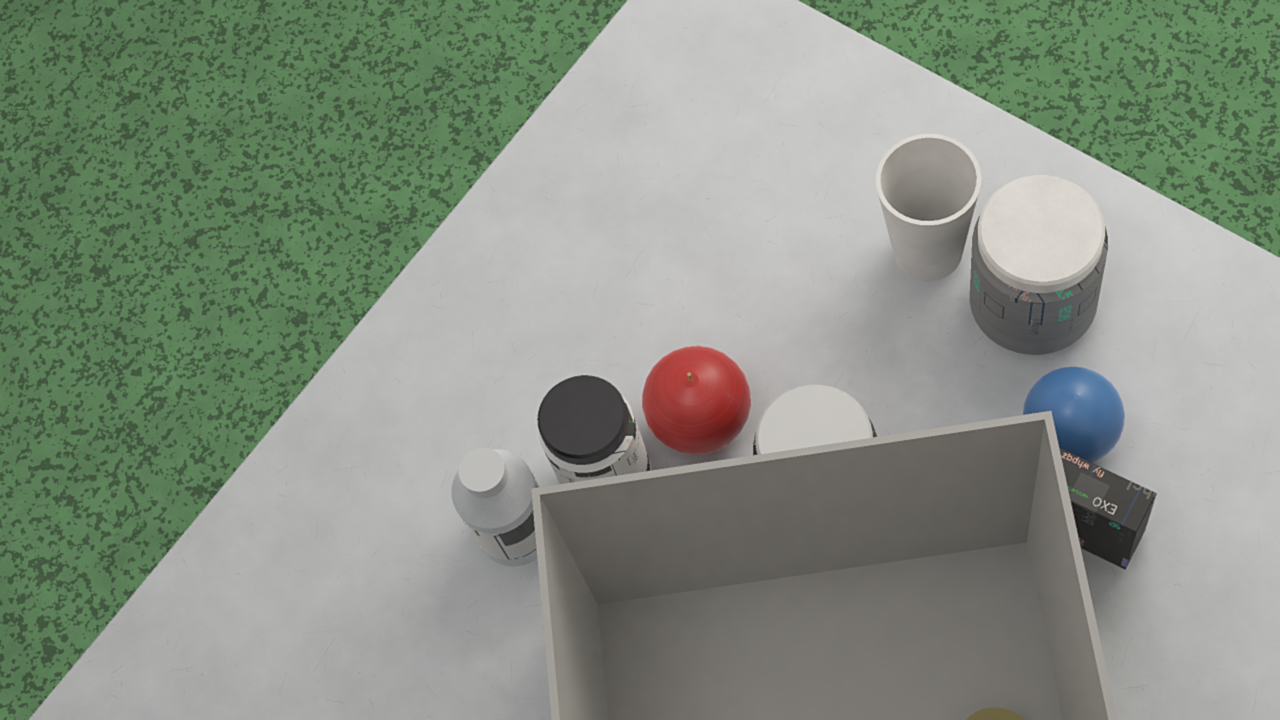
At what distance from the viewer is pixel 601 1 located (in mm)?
2249

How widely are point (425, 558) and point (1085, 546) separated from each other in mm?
449

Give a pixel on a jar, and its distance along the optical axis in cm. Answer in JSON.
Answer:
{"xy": [590, 431], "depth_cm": 124.2}

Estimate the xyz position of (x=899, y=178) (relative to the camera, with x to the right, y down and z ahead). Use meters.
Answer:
(0.180, -0.126, 1.338)

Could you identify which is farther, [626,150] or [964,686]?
[626,150]

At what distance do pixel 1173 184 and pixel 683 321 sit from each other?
86.5cm

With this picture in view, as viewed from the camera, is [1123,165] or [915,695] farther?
[1123,165]

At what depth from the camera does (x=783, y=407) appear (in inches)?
48.27

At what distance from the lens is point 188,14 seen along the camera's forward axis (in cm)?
232.2

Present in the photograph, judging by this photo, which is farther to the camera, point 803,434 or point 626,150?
point 626,150

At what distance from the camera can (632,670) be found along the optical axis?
1.290 m

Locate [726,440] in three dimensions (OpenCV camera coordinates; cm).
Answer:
(5.9, 5.5, 131.4)

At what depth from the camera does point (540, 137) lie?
147.4cm

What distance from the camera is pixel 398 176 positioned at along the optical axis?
7.181ft

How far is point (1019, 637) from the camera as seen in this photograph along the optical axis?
4.149 ft

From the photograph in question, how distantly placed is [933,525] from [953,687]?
11.0 centimetres

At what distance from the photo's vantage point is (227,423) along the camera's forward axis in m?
2.090

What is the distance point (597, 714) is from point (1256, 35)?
4.175 ft
